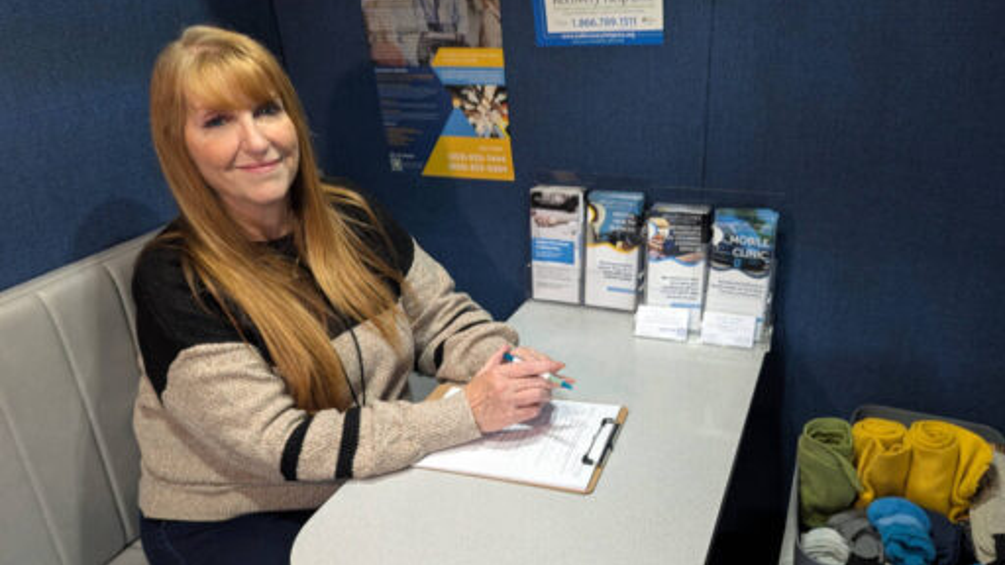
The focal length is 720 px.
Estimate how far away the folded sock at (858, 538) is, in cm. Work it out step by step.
Opposite edges: (838, 512), (881, 560)
Physical span: about 10.3 cm
Span in the image = sqrt((881 - 838)^2 + (560 - 512)^2) = 64 px
Distance = focal length * physical span / span in the image = 720 * 10.3 / 64 = 115.9 cm
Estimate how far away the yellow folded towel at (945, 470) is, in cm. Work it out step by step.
Opposite edges: (951, 422), (952, 520)
Physical span: about 16.4 cm
Span in the image = sqrt((952 - 951)^2 + (520 - 422)^2) = 98 px
Distance = focal length * physical span / span in the image = 720 * 16.4 / 98 = 120.5 cm
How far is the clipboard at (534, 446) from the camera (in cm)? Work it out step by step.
Opposite edges: (418, 461), (594, 490)
Physical span: about 28.9 cm
Span in the image = sqrt((594 - 418)^2 + (490 - 461)^2) = 178 px
Distance = focal length * physical span / span in the image = 720 * 28.9 / 178 = 116.9 cm
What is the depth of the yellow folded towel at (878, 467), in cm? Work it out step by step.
Opposite edges: (859, 420), (866, 506)
Physical span: about 14.9 cm
Span in the image = sqrt((866 - 859)^2 + (506 - 420)^2) = 86 px
Distance = focal length * physical span / span in the image = 720 * 14.9 / 86 = 124.7 cm
